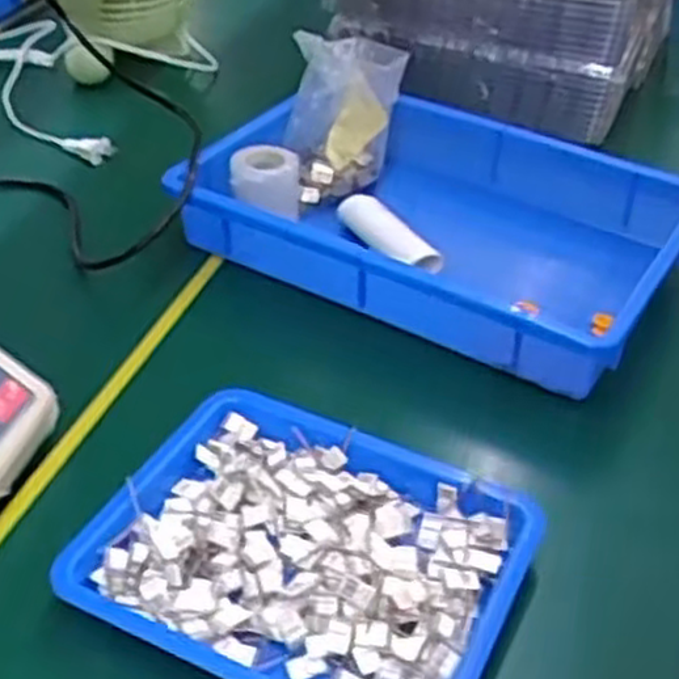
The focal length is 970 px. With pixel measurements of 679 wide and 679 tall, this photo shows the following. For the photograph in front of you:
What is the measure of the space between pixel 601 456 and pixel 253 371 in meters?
0.243

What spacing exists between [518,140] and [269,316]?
0.893ft

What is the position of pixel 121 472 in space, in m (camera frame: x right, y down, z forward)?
(-0.138, 0.084, 0.626)

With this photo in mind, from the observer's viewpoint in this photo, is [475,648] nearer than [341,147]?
Yes

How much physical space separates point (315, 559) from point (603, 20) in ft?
1.953

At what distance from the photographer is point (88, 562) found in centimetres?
51.6

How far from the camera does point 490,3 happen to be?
887 millimetres

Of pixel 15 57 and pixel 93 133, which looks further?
pixel 15 57

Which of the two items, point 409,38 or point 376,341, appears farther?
point 409,38

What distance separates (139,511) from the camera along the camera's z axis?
0.541 m

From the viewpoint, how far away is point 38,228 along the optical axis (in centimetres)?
79.5

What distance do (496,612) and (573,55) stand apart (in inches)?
22.91

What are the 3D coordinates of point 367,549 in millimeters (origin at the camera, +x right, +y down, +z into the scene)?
(15, 114, 532)

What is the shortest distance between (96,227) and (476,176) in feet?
1.147

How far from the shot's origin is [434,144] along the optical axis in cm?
84.8

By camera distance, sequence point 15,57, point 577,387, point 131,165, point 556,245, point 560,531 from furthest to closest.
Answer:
point 15,57 → point 131,165 → point 556,245 → point 577,387 → point 560,531

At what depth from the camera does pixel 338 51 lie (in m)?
0.834

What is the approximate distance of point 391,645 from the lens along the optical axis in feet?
1.597

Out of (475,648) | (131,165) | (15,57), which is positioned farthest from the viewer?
(15,57)

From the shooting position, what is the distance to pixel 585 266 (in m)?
0.767

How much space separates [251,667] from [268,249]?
1.093 feet

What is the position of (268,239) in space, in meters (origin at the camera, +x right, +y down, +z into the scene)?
(-0.052, -0.073, 0.708)

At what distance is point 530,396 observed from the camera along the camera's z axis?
2.173ft
